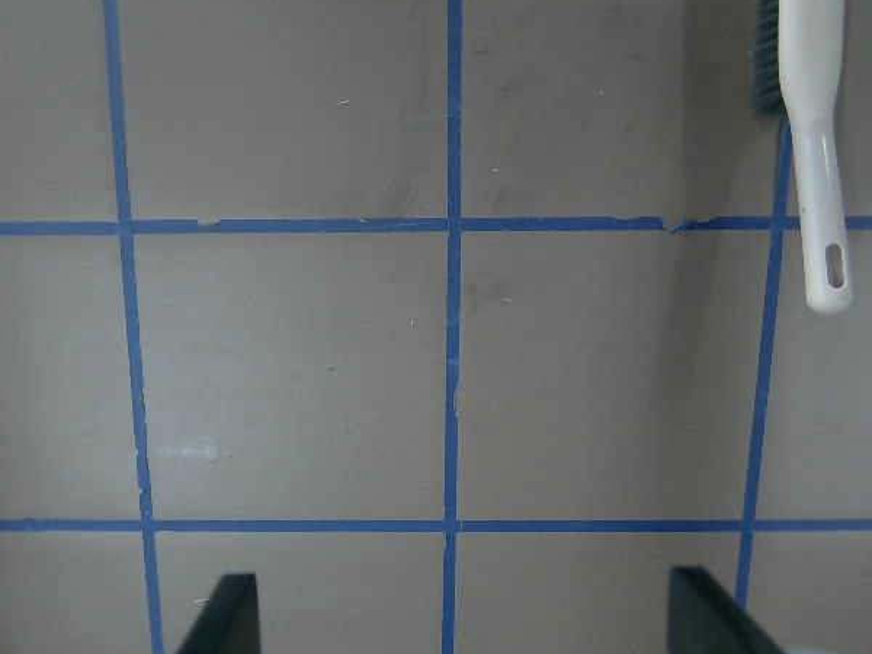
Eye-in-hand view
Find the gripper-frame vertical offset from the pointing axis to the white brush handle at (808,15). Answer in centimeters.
up by 23.4
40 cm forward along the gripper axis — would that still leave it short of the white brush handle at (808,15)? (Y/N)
N.
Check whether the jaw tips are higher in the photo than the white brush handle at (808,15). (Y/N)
N.
